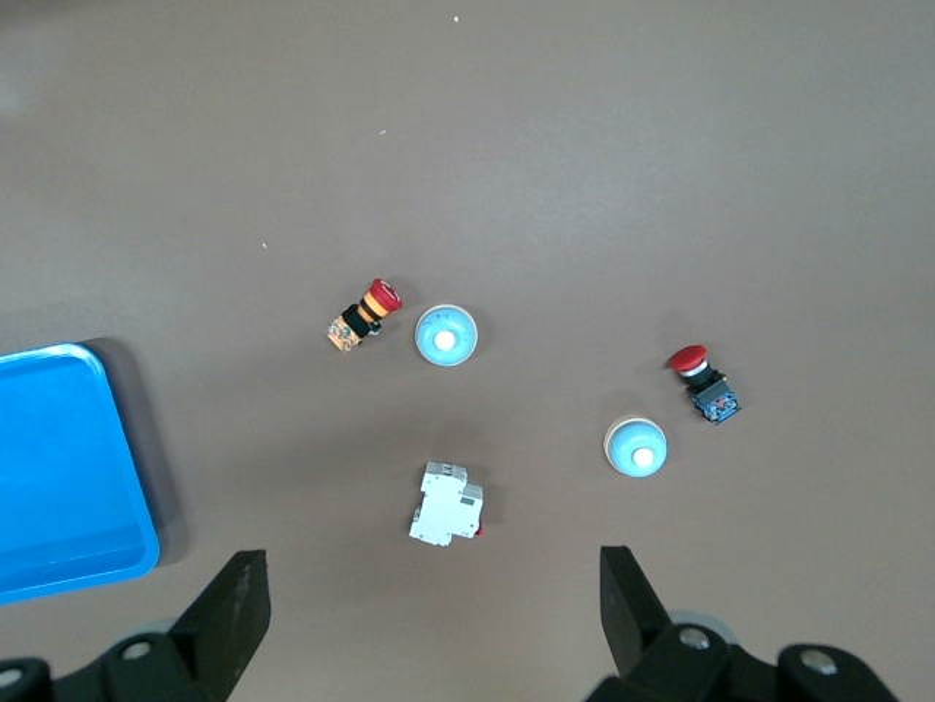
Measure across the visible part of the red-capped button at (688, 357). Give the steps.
True size ≈ 3.6 cm
Opposite edges: (672, 366), (706, 349)
Apparent size = √((706 - 672)² + (366 - 349)²) = 38 px
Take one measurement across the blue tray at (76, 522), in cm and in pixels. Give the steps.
True size ≈ 26.4 cm
Opposite edges: (36, 349), (82, 586)
Apparent size = √((82 - 36)² + (586 - 349)²) = 241 px
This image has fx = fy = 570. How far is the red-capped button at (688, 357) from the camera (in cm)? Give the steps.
Distance from the camera = focal length · true size / apparent size = 570 · 3.6 / 38 = 54.0 cm
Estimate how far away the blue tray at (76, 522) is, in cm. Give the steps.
Distance from the camera = focal length · true size / apparent size = 570 · 26.4 / 241 = 62.4 cm
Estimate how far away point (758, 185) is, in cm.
56.2
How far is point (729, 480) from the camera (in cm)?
61.3
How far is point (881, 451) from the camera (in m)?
0.603
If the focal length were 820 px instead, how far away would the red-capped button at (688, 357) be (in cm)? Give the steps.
Distance from the camera = focal length · true size / apparent size = 820 · 3.6 / 38 = 77.7 cm
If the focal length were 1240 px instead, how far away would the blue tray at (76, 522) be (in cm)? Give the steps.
Distance from the camera = focal length · true size / apparent size = 1240 · 26.4 / 241 = 135.8 cm
